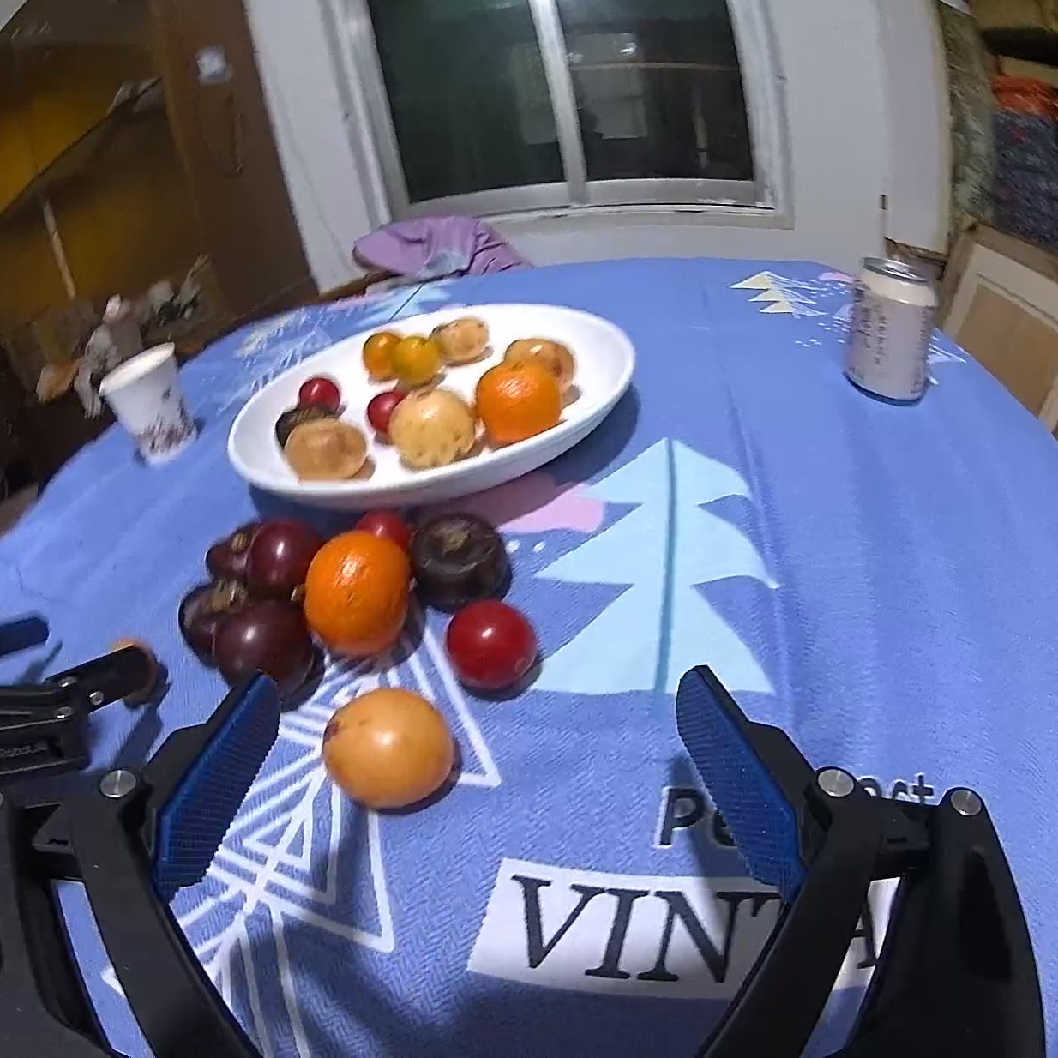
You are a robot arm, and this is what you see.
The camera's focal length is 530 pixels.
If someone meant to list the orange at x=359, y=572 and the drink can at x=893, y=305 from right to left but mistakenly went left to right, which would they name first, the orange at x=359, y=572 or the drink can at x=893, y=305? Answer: the orange
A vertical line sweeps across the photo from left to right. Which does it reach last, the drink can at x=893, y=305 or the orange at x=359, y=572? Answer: the drink can
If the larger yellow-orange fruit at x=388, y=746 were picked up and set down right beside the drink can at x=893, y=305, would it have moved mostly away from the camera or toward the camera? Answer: away from the camera
